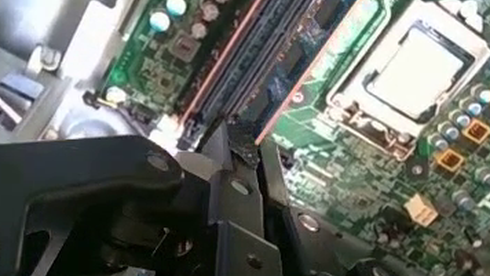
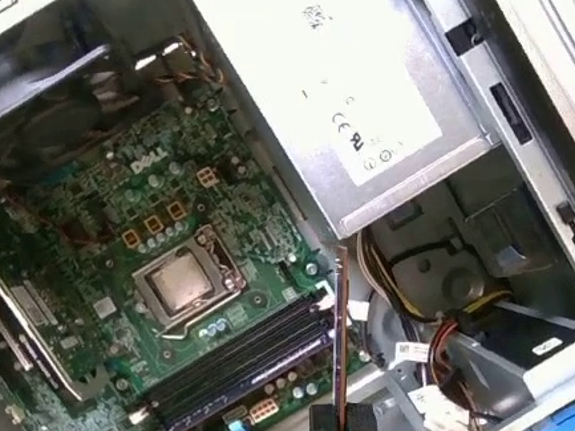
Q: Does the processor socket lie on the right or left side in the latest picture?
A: left
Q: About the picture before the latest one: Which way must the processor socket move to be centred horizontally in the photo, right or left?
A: left
